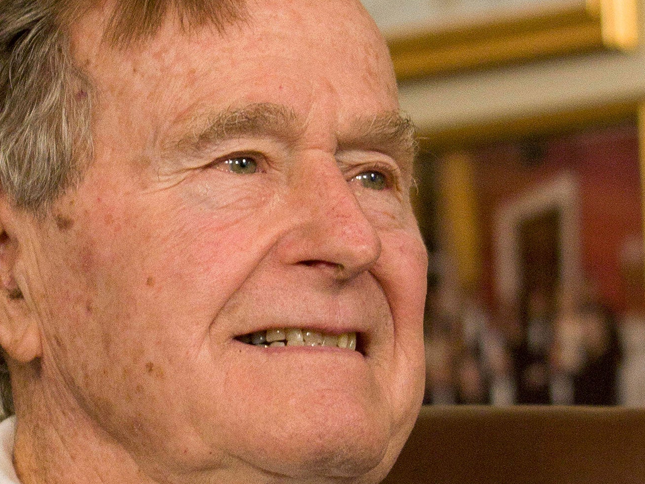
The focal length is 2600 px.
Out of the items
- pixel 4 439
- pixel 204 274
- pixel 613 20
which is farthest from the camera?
pixel 613 20

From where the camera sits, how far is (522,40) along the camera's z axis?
481cm

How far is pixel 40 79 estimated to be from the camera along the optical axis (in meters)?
3.14

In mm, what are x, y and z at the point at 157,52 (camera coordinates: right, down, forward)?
(-192, -219, 3009)

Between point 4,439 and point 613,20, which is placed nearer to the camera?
point 4,439

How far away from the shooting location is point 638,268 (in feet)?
14.9

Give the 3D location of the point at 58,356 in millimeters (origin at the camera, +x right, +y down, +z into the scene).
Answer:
(-314, 136, 3090)

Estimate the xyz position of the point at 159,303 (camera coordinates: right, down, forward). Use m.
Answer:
(-0.18, 0.07, 2.87)

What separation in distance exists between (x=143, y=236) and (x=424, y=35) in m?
2.14

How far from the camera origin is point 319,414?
9.11ft

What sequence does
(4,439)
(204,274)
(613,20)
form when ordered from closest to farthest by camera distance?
(204,274), (4,439), (613,20)

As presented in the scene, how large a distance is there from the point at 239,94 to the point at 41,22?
0.35m

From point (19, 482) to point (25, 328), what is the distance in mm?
197

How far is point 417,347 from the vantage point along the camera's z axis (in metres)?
3.13

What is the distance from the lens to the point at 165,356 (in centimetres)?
284

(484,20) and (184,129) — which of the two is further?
(484,20)

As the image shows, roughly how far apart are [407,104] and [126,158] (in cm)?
211

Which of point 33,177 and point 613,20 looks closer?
point 33,177

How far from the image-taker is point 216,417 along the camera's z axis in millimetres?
2782

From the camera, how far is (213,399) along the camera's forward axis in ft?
9.14

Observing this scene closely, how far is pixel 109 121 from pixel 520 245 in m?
1.87

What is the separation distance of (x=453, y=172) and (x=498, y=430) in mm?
1437

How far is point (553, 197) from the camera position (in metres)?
4.76
